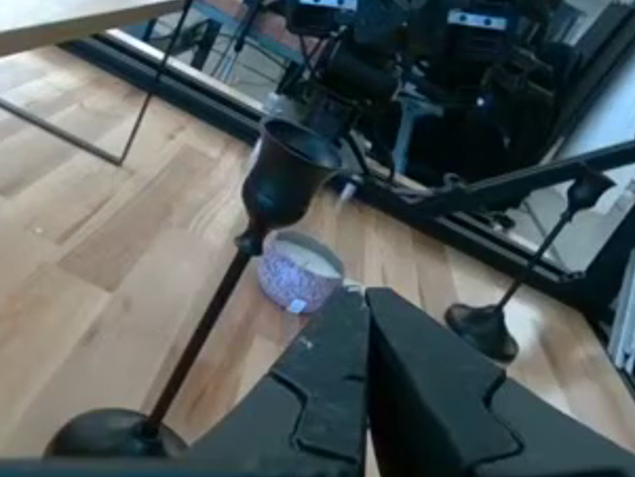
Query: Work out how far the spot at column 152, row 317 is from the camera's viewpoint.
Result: Approximately 36.7 centimetres
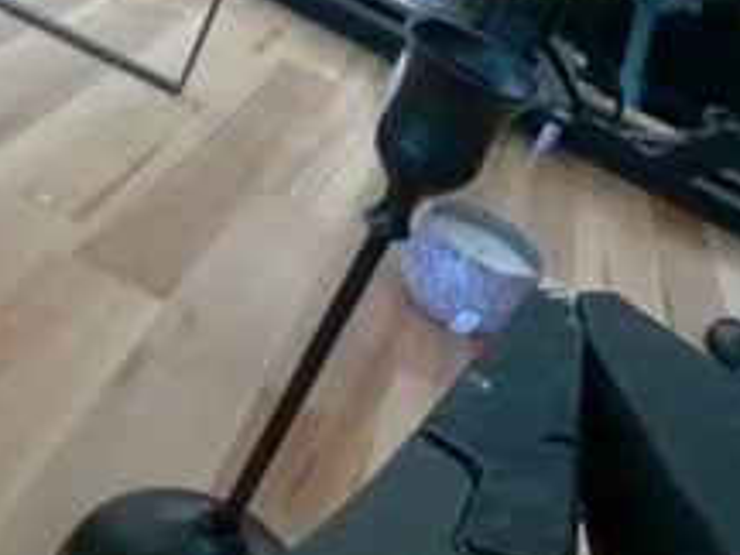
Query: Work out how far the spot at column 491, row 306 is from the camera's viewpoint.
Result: Approximately 45.9 centimetres
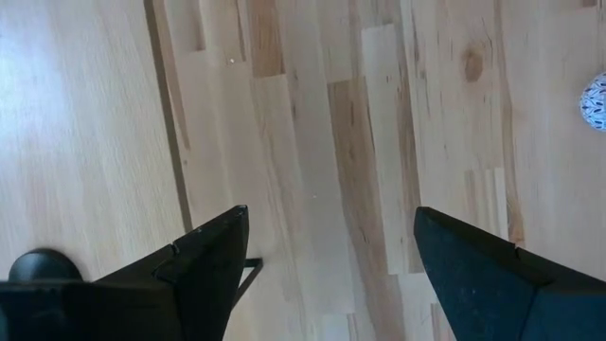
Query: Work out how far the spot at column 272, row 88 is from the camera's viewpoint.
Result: Approximately 35.6 centimetres
